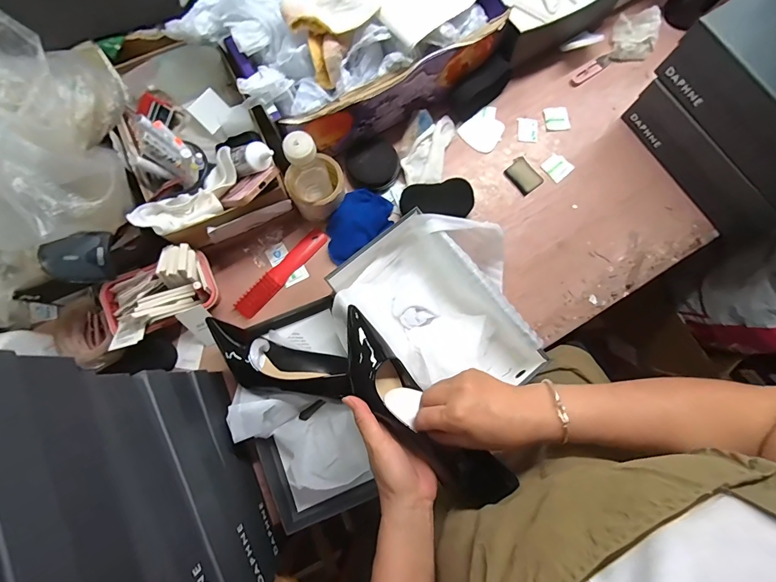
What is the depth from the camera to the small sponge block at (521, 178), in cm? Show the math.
Edge pixels: (513, 159), (538, 187)
True size across the view ≈ 6.6 cm
Apparent size = sqrt((538 - 513)^2 + (187 - 159)^2) = 38 px
Focal length ≈ 370 px
Depth = focal length * true size / apparent size = 370 * 6.6 / 38 = 64.3 cm
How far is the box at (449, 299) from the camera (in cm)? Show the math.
Edge pixels: (339, 336), (539, 337)
True size across the view ≈ 30.6 cm
Apparent size = sqrt((539 - 339)^2 + (337 - 336)^2) = 200 px
Depth = focal length * true size / apparent size = 370 * 30.6 / 200 = 56.6 cm
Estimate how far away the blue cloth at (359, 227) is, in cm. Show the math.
Edge pixels: (328, 255), (393, 205)
True size across the view ≈ 13.8 cm
Apparent size = sqrt((393 - 328)^2 + (255 - 205)^2) = 82 px
Depth = focal length * true size / apparent size = 370 * 13.8 / 82 = 62.3 cm
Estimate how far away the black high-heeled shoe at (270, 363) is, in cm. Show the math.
Edge pixels: (219, 349), (351, 389)
True size across the view ≈ 21.1 cm
Apparent size = sqrt((351 - 219)^2 + (389 - 349)^2) = 138 px
Depth = focal length * true size / apparent size = 370 * 21.1 / 138 = 56.6 cm
